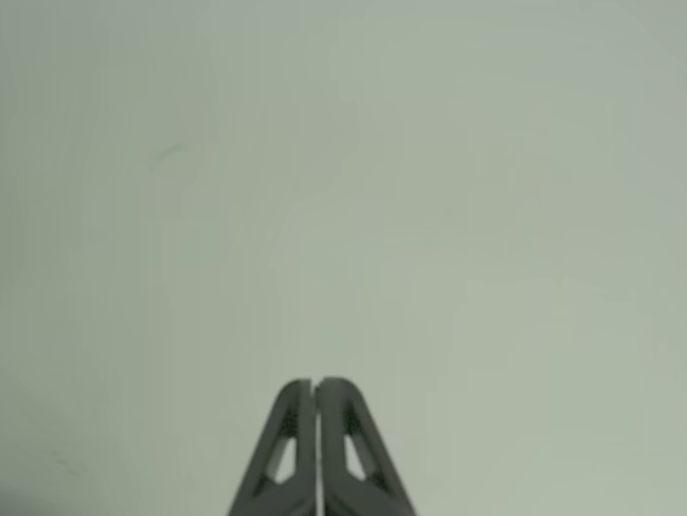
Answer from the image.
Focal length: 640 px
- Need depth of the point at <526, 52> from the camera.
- 51.9 cm
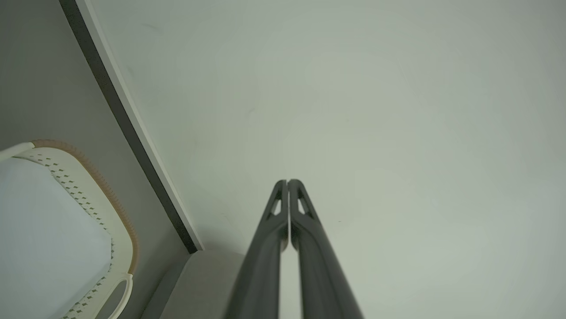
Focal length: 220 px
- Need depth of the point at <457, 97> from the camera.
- 49.7 cm
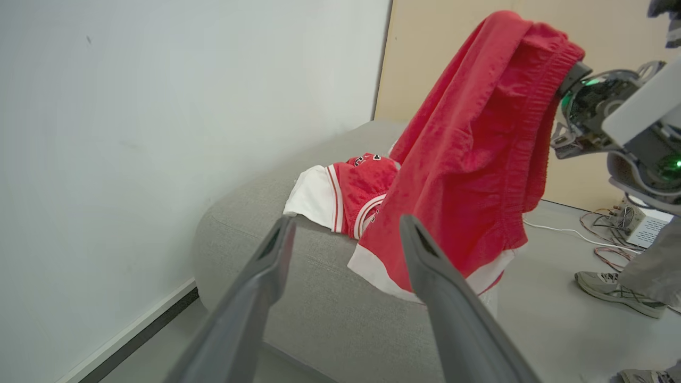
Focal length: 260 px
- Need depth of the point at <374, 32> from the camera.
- 129.4 cm
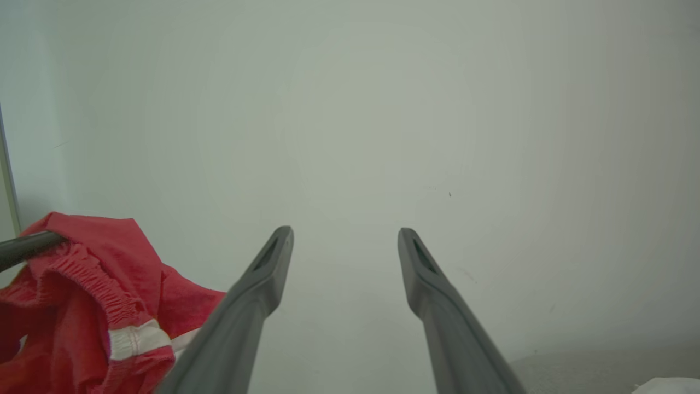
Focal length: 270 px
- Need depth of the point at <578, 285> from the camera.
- 49.8 cm
